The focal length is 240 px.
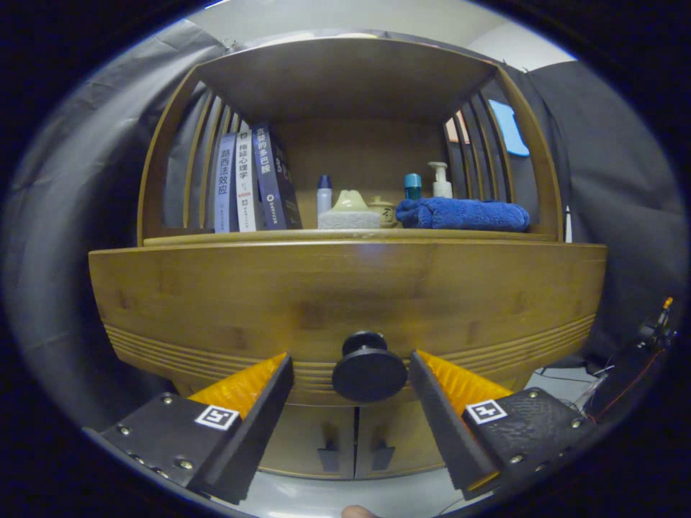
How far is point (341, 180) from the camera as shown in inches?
22.10

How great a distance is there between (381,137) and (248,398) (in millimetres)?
664

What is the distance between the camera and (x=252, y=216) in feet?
1.325

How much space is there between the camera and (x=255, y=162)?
39.9 cm

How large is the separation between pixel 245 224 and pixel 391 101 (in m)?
0.471

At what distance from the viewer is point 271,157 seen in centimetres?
39.4

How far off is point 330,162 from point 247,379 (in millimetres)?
577

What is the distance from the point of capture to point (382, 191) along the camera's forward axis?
56.5 centimetres

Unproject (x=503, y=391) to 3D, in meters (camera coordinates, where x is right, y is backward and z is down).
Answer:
(0.074, -0.074, 0.070)

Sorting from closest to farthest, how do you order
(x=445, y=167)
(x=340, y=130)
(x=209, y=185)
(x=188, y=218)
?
(x=188, y=218)
(x=209, y=185)
(x=445, y=167)
(x=340, y=130)

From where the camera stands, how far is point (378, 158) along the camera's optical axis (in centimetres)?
55.8

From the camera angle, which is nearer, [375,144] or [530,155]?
[530,155]

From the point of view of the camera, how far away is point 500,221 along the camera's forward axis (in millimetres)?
266

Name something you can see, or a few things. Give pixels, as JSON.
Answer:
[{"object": "closed wooden drawer", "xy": [345, 302]}]

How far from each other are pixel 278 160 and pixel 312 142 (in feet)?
0.577

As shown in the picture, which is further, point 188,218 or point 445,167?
point 445,167

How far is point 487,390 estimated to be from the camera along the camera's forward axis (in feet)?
0.260

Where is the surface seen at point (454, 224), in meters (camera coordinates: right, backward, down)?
(0.137, -0.273, -0.051)
